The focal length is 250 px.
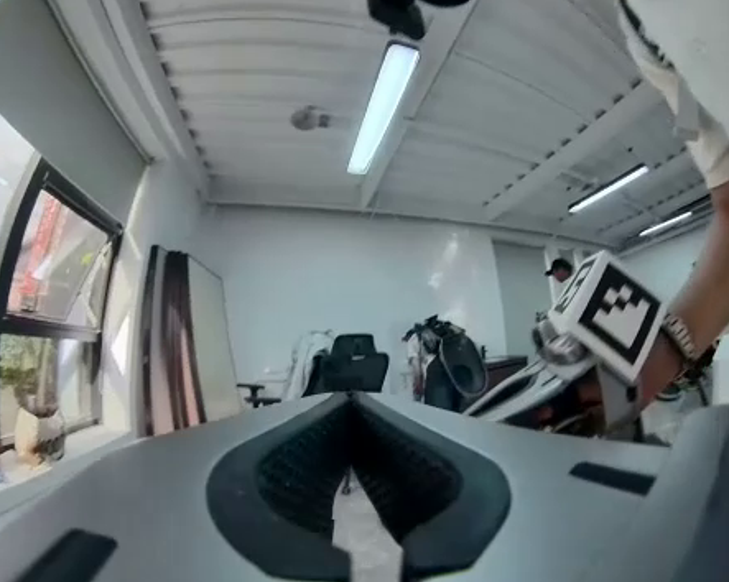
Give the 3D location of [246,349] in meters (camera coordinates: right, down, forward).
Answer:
(-1.337, 0.679, 2.615)

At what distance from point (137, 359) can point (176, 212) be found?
4.707 ft

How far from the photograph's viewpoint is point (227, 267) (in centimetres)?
272.5

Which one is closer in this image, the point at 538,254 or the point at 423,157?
the point at 423,157

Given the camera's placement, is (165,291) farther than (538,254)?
No

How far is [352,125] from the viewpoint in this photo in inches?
77.00

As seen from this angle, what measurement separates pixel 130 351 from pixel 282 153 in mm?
2248

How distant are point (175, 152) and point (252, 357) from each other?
7.482 feet

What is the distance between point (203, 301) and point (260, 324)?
2.729 ft

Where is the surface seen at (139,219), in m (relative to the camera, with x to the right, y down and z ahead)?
(-1.854, -0.569, 1.541)

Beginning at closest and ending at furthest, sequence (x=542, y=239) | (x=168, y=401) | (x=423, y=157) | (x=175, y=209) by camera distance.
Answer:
(x=168, y=401)
(x=175, y=209)
(x=423, y=157)
(x=542, y=239)

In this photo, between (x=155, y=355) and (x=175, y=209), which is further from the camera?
(x=175, y=209)

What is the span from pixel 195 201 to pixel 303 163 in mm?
1360

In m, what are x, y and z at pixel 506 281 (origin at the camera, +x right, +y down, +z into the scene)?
(2.359, -0.130, 3.849)

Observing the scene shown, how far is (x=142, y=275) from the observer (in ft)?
4.94

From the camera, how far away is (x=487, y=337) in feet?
11.16

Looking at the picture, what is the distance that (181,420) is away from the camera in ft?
4.96

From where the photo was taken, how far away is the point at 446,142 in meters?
2.16

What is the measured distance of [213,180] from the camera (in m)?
2.53

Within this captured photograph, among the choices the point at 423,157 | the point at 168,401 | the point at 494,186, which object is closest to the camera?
the point at 168,401

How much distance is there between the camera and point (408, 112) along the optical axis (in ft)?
5.88

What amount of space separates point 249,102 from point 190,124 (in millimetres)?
661

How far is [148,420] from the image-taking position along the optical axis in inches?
53.29
